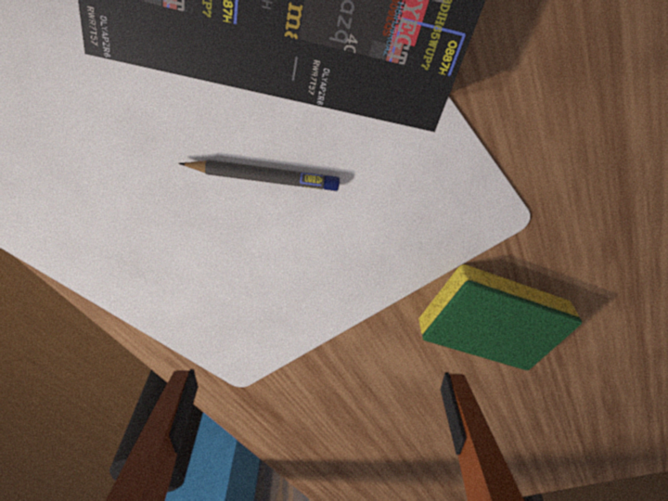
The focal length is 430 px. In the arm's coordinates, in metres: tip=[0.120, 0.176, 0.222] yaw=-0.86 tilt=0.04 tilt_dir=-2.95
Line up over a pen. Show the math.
Pen: pixel (265, 174)
Spot straight below the gripper: (330, 149)
Error right in the picture ≈ -0.041 m
Error up in the picture ≈ -0.014 m
Picture right, in the arm's axes = (cos(yaw), sin(yaw)) = (cos(-0.86), sin(-0.86)) = (0.652, -0.758)
Picture up, in the arm's axes = (-sin(yaw), cos(yaw)) = (0.758, 0.652)
Move = error right · picture right + error up · picture up = -0.041 · (0.652, -0.758) + (-0.014) · (0.758, 0.652) = (-0.037, 0.022) m
Goal = tip + move = (0.120, 0.176) + (-0.037, 0.022) = (0.083, 0.198) m
Distance to move = √((-0.037)² + 0.022²) = 0.043 m
Lined up already (within 0.02 m)? 0.043 ≥ 0.02, so no
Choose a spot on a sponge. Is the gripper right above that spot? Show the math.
Sponge: pixel (497, 318)
Spot straight below the gripper: (330, 149)
Error right in the picture ≈ 0.136 m
Error up in the picture ≈ -0.128 m
Picture right, in the arm's axes = (cos(yaw), sin(yaw)) = (cos(-0.86), sin(-0.86)) = (0.652, -0.758)
Picture up, in the arm's axes = (-sin(yaw), cos(yaw)) = (0.758, 0.652)
Move = error right · picture right + error up · picture up = 0.136 · (0.652, -0.758) + (-0.128) · (0.758, 0.652) = (-0.008, -0.187) m
Goal = tip + move = (0.120, 0.176) + (-0.008, -0.187) = (0.112, -0.011) m
Distance to move = √((-0.008)² + (-0.187)²) = 0.187 m
Lined up (within 0.02 m)? 0.187 ≥ 0.02, so no
